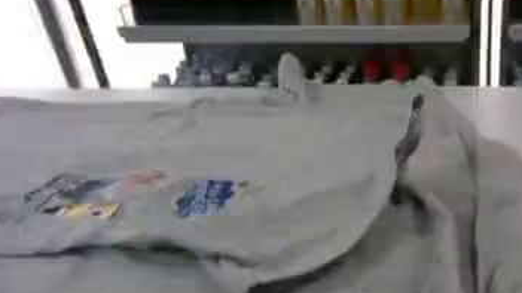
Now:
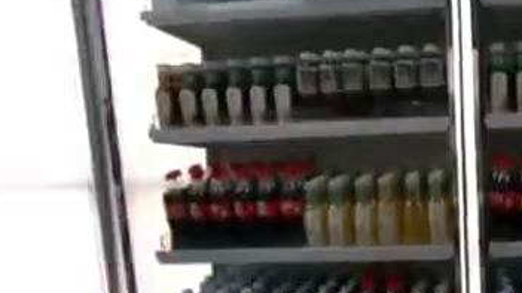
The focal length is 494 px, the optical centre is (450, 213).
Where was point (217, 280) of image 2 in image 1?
[196, 65]
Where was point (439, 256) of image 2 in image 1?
[453, 37]
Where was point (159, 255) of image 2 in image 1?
[122, 31]
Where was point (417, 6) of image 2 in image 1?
out of view
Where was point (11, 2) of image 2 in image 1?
out of view
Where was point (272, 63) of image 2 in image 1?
out of view
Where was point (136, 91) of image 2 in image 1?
out of view
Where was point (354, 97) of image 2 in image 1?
out of view
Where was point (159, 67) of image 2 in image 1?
out of view
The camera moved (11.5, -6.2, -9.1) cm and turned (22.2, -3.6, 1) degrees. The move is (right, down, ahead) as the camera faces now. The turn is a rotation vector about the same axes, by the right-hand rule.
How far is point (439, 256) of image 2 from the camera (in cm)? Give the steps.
Same point in image 1: (453, 37)
Lens distortion: small
Without the rotation = (453, 37) rotated by (-22.2, 3.6, -1) degrees = (482, 235)
Disparity in x = 482 − 439 = 43 px
Pixels from centre = 482 − 450 = 32 px
Depth = (focal length × move right − pixels from centre × move ahead) / disparity = (494 × 11.5 − 32 × (-9.1)) / 43 = (5681 − (-291.2)) / 43 = 5972.2 / 43 = 138.9 cm
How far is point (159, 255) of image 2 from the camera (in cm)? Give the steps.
Same point in image 1: (122, 31)
Lens distortion: small
Without the rotation = (122, 31) rotated by (-22.2, 3.6, -1) degrees = (181, 238)
Disparity in x = 181 − 159 = 22 px
Pixels from centre = 181 − 450 = -269 px
Depth = (focal length × move right − pixels from centre × move ahead) / disparity = (494 × 11.5 − (-269) × (-9.1)) / 22 = (5681 − 2447.9) / 22 = 3233.1 / 22 = 147.0 cm
